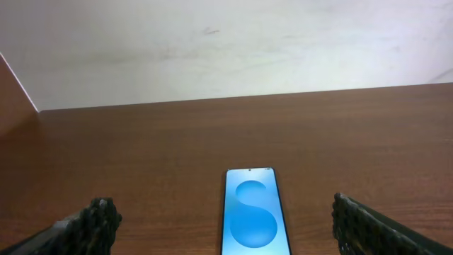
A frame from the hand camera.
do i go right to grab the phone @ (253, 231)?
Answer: Yep.
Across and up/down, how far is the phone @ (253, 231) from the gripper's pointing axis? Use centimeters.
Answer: right: 3.2; down: 15.3
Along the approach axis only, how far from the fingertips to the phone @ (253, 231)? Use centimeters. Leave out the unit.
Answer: 11.6
